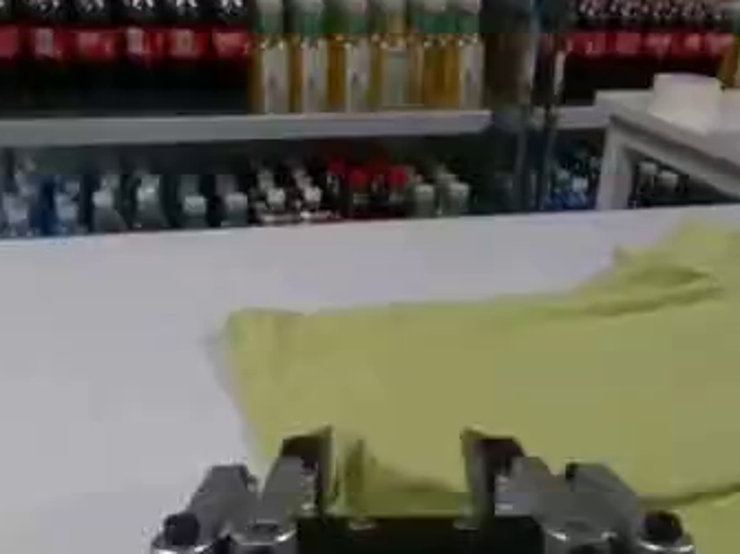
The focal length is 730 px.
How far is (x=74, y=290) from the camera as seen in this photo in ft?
1.55

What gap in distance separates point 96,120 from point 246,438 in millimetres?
970

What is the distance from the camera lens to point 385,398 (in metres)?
0.37

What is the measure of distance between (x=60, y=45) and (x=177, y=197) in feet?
1.08

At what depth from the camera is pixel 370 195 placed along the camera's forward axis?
1.35m

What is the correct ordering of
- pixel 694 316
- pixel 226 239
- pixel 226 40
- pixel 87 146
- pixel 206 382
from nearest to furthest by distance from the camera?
pixel 206 382, pixel 694 316, pixel 226 239, pixel 226 40, pixel 87 146

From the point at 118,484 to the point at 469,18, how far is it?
1.17 meters

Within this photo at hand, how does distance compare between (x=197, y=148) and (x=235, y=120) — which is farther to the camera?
(x=197, y=148)

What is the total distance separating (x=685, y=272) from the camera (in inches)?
20.33

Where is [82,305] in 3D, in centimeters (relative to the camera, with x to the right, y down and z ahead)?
(-18.0, 1.8, 45.2)

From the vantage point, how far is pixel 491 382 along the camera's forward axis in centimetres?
39.1

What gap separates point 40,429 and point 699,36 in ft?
4.81

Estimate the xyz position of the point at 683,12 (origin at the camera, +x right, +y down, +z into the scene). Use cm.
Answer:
(60.8, -51.5, 141.9)

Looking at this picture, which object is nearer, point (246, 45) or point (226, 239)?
point (226, 239)

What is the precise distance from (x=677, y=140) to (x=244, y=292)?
2.622 feet

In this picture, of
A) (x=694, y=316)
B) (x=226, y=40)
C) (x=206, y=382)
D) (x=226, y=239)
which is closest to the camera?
(x=206, y=382)

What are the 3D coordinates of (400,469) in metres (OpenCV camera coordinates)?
(0.013, 0.085, 0.323)

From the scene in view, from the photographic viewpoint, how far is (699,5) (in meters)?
1.42

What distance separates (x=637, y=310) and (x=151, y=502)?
1.059 feet

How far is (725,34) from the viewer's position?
146.6 centimetres

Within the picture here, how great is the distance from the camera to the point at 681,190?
4.822 ft

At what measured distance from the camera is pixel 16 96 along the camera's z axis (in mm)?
1172

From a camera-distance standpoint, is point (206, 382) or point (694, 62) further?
point (694, 62)
